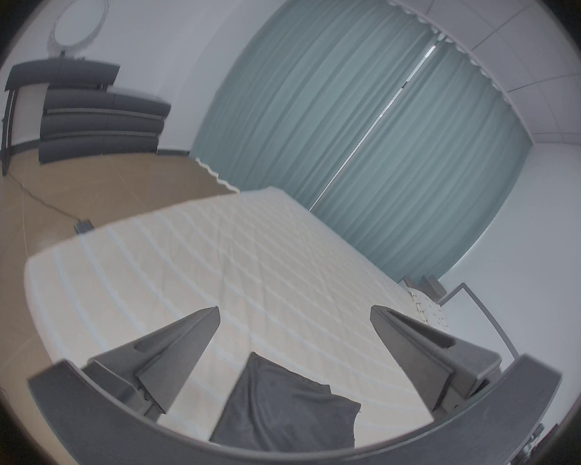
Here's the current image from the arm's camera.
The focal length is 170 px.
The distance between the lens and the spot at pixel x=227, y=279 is 0.42m.
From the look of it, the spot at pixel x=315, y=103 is 1.27m from the camera.
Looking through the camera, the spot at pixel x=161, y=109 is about 1.09m away.
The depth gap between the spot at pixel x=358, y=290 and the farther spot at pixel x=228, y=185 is 1.02m.
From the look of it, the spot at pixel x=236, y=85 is 1.37m from the camera.
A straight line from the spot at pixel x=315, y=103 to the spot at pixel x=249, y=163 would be 0.88m long.
